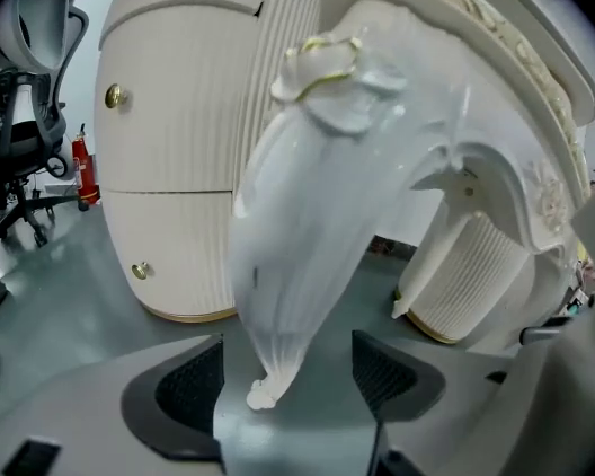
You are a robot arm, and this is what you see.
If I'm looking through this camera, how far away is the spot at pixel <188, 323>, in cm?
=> Maybe 27.9 cm.
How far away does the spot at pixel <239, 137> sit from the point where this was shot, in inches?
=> It's about 7.1 in away.
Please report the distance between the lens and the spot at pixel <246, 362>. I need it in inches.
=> Around 9.5 in.
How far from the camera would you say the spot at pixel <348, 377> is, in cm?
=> Maybe 24.8 cm.
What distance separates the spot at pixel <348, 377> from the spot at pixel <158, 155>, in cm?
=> Best guess: 43.9 cm.
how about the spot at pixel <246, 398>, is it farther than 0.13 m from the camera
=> Yes.
